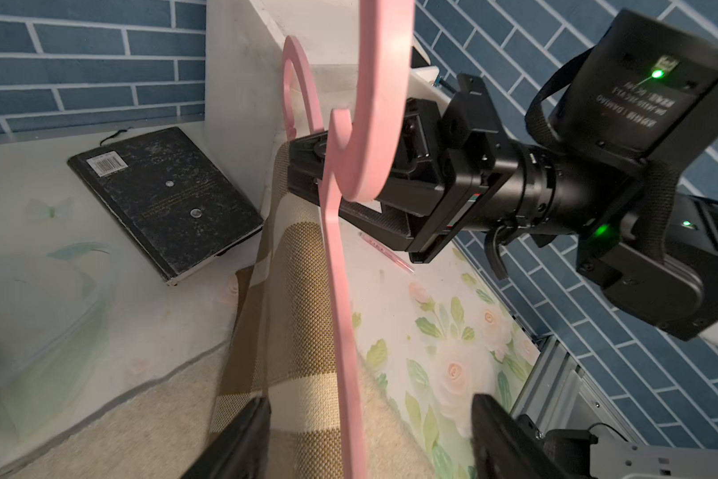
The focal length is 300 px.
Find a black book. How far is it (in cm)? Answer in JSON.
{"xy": [165, 199], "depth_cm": 41.9}
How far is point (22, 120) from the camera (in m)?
0.42
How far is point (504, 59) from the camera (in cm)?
54.6
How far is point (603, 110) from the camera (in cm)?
15.3
